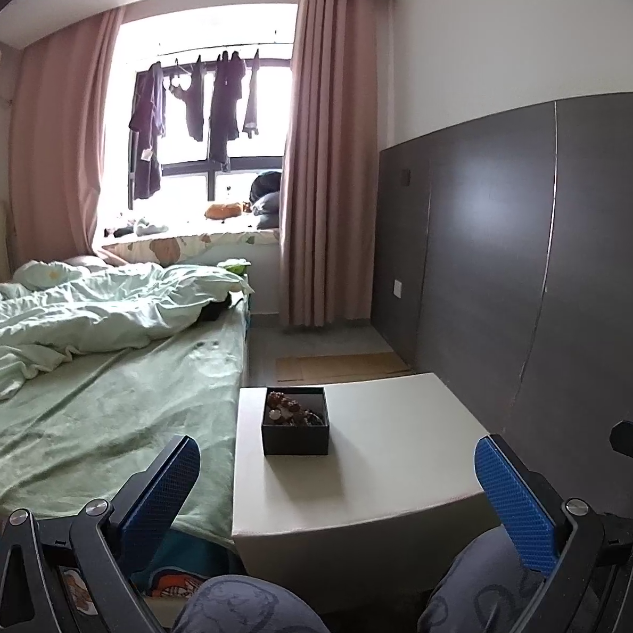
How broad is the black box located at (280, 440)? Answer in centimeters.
Around 10.9 centimeters
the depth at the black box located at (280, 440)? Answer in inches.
Around 18.6 inches
